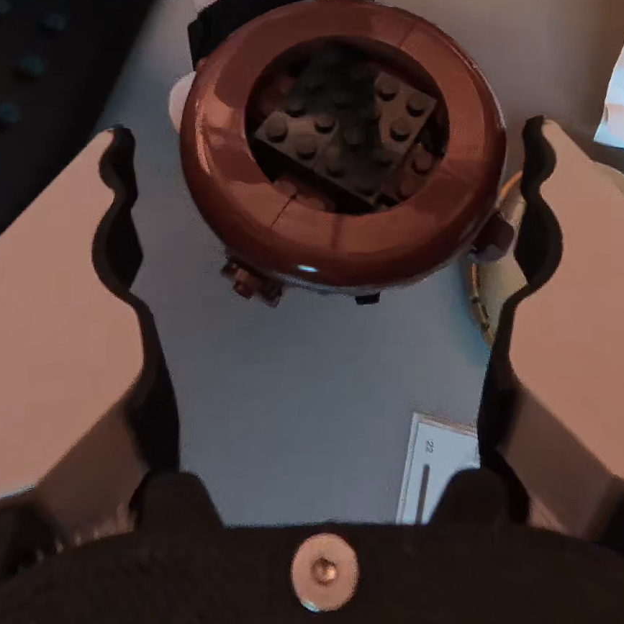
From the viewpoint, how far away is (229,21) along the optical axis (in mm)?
155

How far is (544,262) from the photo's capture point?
0.09 meters

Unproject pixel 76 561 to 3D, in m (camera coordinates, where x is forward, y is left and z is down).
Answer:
(0.059, 0.020, 0.020)

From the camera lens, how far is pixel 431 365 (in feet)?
0.78

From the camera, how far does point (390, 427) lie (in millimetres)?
233

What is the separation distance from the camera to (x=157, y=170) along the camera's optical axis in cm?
23.5

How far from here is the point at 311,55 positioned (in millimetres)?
138

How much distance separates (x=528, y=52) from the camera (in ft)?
0.87

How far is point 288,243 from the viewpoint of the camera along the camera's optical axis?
0.12 metres

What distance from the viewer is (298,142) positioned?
12.7cm
